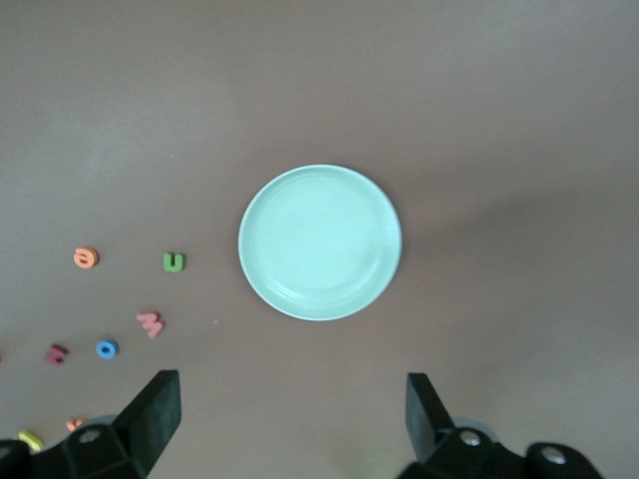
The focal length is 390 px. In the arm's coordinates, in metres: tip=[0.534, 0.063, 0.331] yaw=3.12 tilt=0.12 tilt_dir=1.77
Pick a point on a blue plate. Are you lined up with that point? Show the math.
Blue plate: at (320, 241)
Going straight down, the gripper lands at: (303, 227)
Error right in the picture ≈ 0.021 m
Error up in the picture ≈ -0.019 m
Picture right, in the arm's axes = (cos(yaw), sin(yaw)) = (cos(3.12), sin(3.12)) = (-1.000, 0.022)
Picture up, in the arm's axes = (-sin(yaw), cos(yaw)) = (-0.022, -1.000)
Move = error right · picture right + error up · picture up = 0.021 · (-1.000, 0.022) + (-0.019) · (-0.022, -1.000) = (-0.021, 0.019) m
New position = tip + move = (0.534, 0.063) + (-0.021, 0.019) = (0.513, 0.082) m
Distance to move = √((-0.021)² + 0.019²) = 0.028 m
Lined up (within 0.02 m)? 0.028 ≥ 0.02, so no
